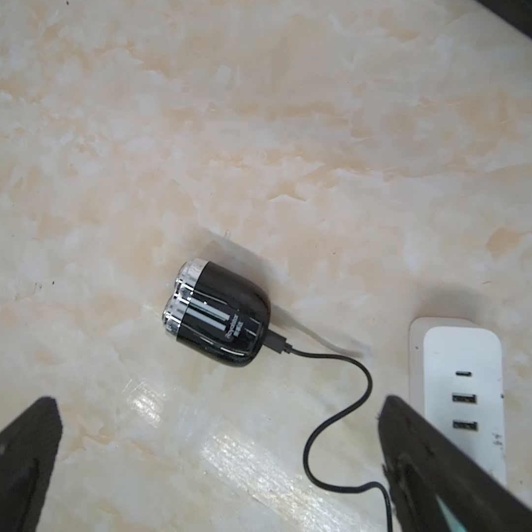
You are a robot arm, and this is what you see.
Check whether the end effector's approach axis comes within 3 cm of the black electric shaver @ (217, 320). no
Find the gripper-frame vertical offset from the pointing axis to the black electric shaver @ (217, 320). down 5.8 cm
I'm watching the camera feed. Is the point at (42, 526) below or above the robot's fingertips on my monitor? below
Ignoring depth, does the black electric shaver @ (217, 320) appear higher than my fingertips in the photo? yes
